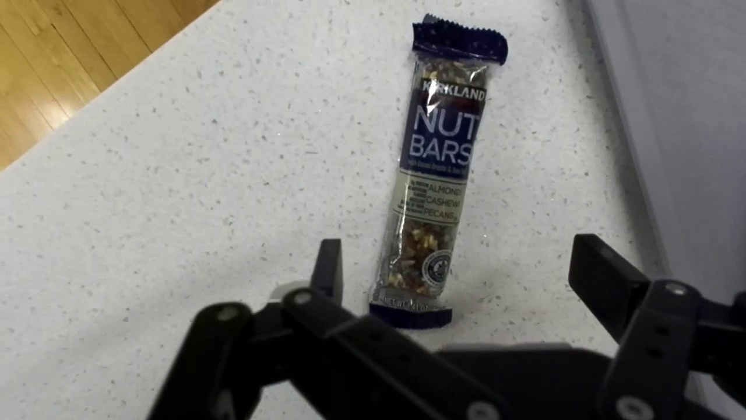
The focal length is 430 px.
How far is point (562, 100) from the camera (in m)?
0.216
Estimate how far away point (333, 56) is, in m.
0.220
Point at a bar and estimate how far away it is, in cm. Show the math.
Location: (433, 174)
Opposite edges: (413, 328), (462, 26)
Apparent span = √((462 - 413)² + (328 - 26)²) = 306 px
True span ≈ 15.8 cm
Distance = focal length · true span / apparent span = 430 · 15.8 / 306 = 22.2 cm
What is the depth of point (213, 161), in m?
0.235
